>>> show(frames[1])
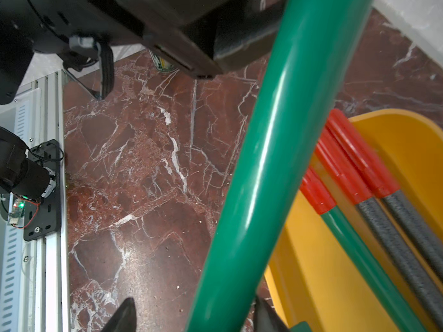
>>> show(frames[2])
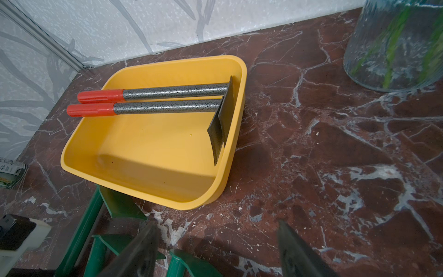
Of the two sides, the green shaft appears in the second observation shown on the left.
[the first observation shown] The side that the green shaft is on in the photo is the right.
